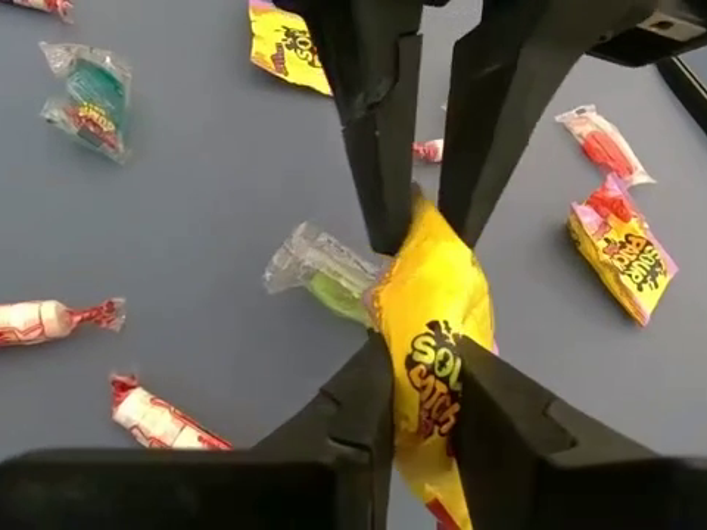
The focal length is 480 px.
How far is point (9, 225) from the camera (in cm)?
17.2
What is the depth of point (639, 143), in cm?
37.7
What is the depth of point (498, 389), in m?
0.077
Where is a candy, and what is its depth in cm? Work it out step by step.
Position in the image: (27, 323)
Opposite edges: (11, 303), (15, 344)
Apparent size = sqrt((15 - 11)^2 + (344 - 303)^2) = 41 px
Physical size: about 1.3 cm
Depth = focal length * physical size / apparent size = 480 * 1.3 / 41 = 15.2 cm
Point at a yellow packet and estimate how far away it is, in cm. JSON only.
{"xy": [282, 46], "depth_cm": 27.2}
